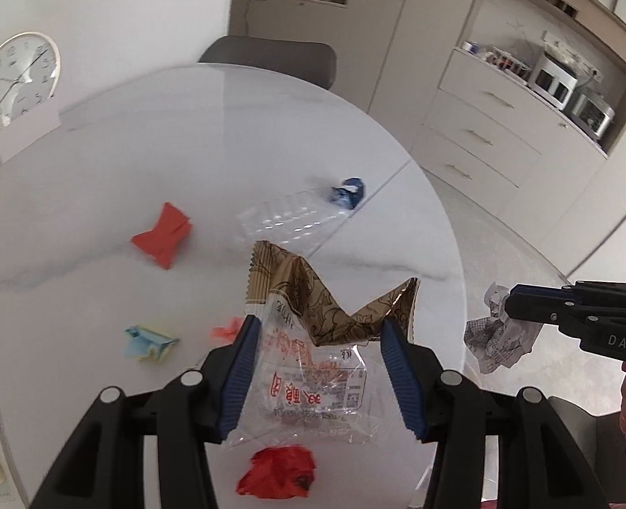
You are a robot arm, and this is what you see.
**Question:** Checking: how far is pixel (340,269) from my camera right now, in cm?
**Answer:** 33.2 centimeters

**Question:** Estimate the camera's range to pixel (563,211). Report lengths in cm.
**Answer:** 132.3 centimeters

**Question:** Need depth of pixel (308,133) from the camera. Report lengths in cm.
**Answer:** 51.0 centimeters

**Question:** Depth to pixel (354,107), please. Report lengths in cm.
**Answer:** 63.8 centimeters

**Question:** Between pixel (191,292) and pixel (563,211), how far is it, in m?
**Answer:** 2.089 meters

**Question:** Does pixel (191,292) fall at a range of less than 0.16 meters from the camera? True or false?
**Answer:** False

